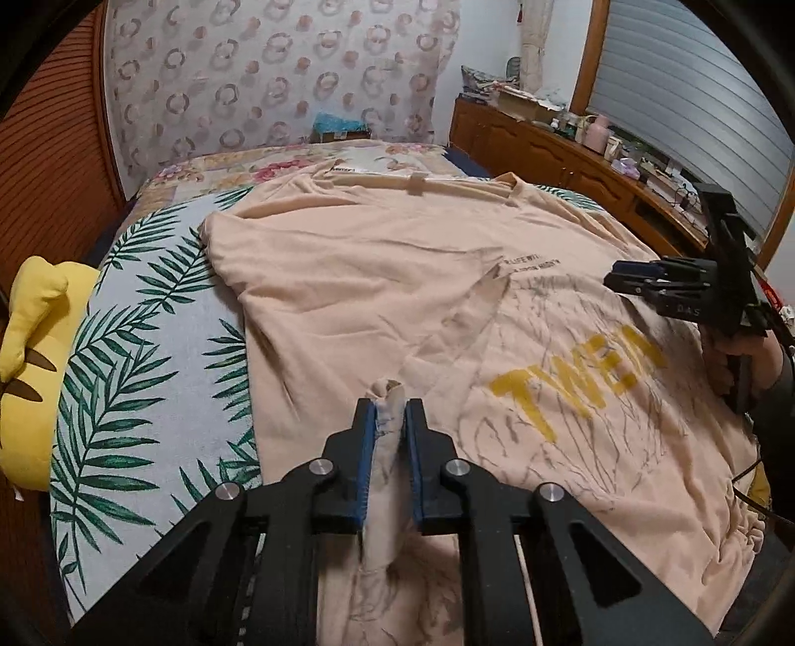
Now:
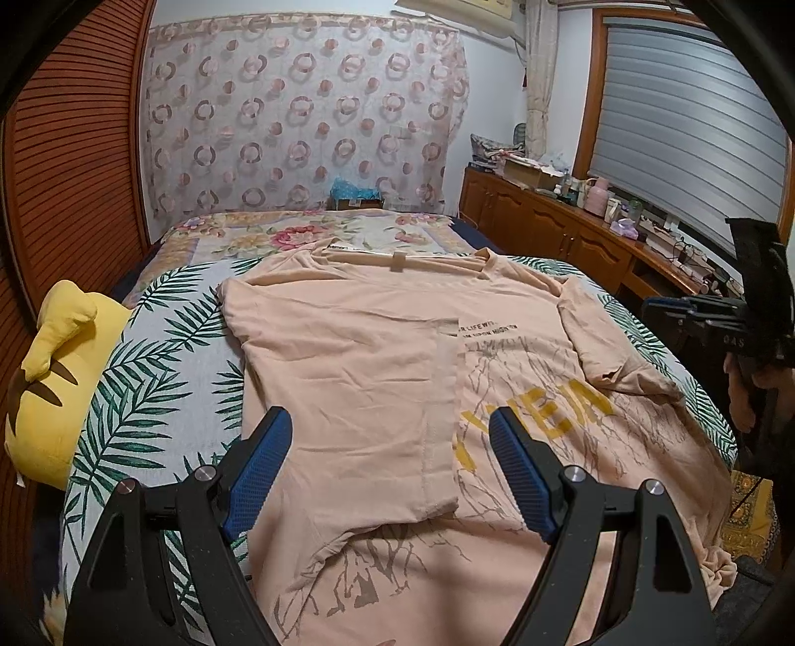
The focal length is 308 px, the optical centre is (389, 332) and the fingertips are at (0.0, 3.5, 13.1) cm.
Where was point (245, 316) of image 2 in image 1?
[238, 257]
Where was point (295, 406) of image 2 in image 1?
[322, 374]
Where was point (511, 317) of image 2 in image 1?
[550, 251]
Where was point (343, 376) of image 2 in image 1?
[380, 327]
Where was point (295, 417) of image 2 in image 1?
[325, 390]
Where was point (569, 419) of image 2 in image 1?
[633, 372]
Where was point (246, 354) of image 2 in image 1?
[246, 308]
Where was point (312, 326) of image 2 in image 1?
[329, 263]
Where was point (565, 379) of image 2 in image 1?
[617, 325]
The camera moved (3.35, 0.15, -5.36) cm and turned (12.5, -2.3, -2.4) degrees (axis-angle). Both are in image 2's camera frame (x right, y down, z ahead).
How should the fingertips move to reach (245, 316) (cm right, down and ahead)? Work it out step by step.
Match in image 1: (238, 257)
Lens distortion: noticeable, but triangulation still works here
With the camera's turn undone = (238, 257) rotated by (-12.5, 2.3, 2.4) degrees = (259, 321)
Shift in x = 259 - 245 = 14 px
Pixels from centre = 259 - 389 = -130 px
Depth = (focal length * move right - pixels from centre * move ahead) / shift = (308 * 3.35 - (-130) * (-5.36)) / 14 = (1031.8 - 696.8) / 14 = 335 / 14 = 23.9 cm
Right of the camera ~ -12.2 cm
Down from the camera ~ -1.3 cm
From the fingertips = (right, down, depth) - fingertips = (-12.2, -1.3, 23.9) - (0.0, 3.5, 13.1) = (-12.2, -4.8, 10.8) cm
Between the fingers? no
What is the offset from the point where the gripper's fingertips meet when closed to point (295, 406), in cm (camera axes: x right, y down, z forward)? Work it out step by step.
Match in image 1: (322, 374)
Lens distortion: too large to triangulate
Estimated depth ~ 17.9 cm
Right of the camera ~ -5.8 cm
Down from the camera ~ 4.5 cm
From the fingertips = (right, down, depth) - fingertips = (-5.8, 4.5, 17.9) - (0.0, 3.5, 13.1) = (-5.8, 1.0, 4.8) cm
Between the fingers? no
